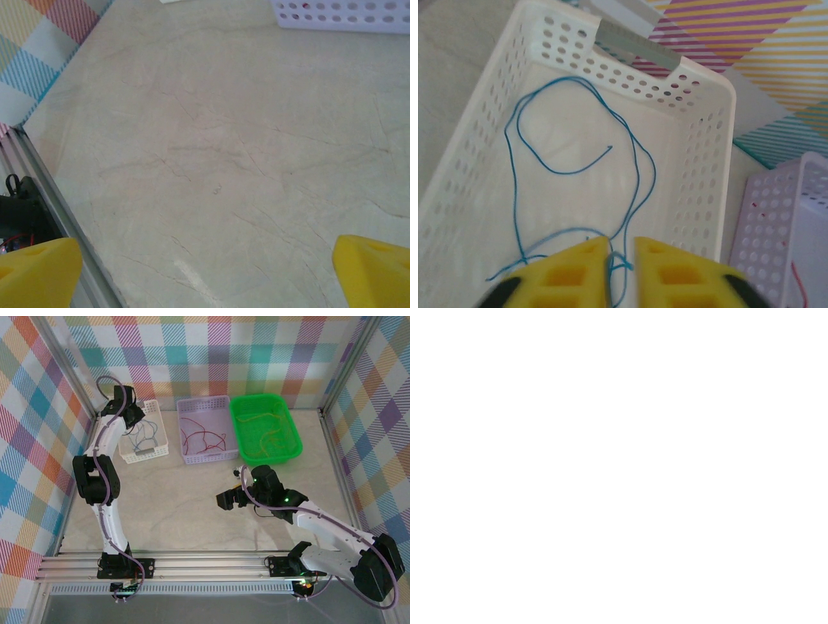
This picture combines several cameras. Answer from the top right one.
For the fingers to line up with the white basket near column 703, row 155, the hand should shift 0.084 meters to the right.
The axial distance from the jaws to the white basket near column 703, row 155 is 0.159 meters.
